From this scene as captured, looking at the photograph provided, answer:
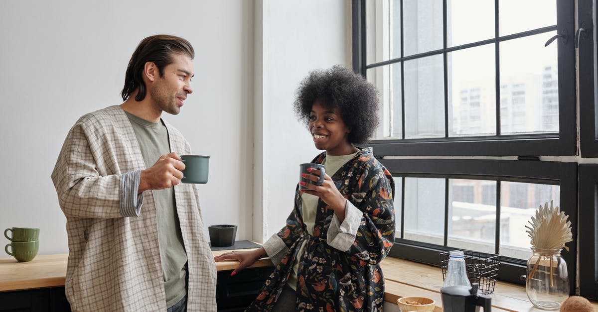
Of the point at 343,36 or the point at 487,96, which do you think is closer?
the point at 487,96

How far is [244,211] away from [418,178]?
945 mm

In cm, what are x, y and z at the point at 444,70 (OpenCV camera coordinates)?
(71, -42, 237)

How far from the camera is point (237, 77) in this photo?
2625mm

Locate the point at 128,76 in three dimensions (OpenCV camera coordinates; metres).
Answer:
(-0.62, -0.29, 1.75)

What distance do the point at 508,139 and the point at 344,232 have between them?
0.91 m

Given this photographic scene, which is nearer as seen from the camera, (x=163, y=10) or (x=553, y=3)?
(x=553, y=3)

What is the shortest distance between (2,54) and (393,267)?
1979 millimetres

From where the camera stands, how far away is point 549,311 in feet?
5.10

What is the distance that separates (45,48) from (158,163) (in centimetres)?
108

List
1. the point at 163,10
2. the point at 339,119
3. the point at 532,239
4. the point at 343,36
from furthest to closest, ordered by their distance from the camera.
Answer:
the point at 343,36
the point at 163,10
the point at 339,119
the point at 532,239

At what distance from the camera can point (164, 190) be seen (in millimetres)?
1755

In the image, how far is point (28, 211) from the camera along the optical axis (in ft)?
6.88

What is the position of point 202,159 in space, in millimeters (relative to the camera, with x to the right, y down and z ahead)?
(-302, 12, 1507)

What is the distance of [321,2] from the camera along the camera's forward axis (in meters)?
2.83

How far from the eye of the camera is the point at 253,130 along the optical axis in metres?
2.65

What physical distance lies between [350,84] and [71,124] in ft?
4.16

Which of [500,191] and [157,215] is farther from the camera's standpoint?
[500,191]

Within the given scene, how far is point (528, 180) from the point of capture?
1969mm

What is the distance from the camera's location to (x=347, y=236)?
63.9 inches

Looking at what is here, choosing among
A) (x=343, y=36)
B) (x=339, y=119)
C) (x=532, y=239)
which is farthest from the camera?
(x=343, y=36)

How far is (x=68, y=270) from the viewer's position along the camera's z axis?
5.17 feet

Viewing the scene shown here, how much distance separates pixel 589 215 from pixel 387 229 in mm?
735
